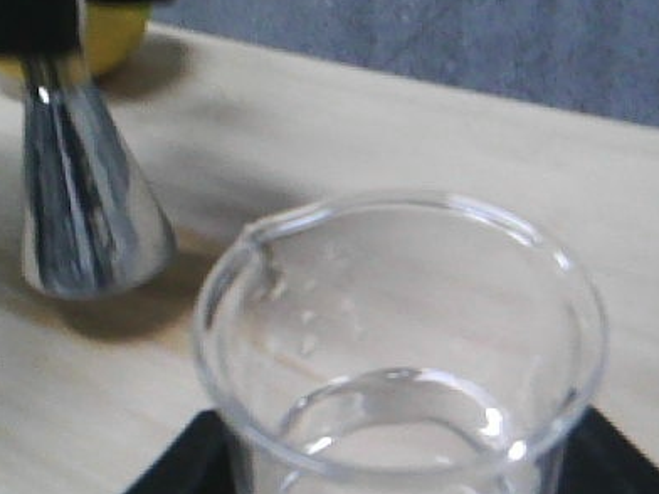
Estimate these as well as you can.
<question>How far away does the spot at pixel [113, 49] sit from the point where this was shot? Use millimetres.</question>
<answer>Approximately 336mm</answer>
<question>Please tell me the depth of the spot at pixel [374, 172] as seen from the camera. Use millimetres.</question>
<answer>Approximately 281mm</answer>
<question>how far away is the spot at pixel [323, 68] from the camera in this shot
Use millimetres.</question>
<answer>Approximately 343mm</answer>
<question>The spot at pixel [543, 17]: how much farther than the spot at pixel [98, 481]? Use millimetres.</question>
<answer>Approximately 218mm</answer>
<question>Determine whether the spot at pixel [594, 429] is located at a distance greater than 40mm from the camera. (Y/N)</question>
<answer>Y</answer>
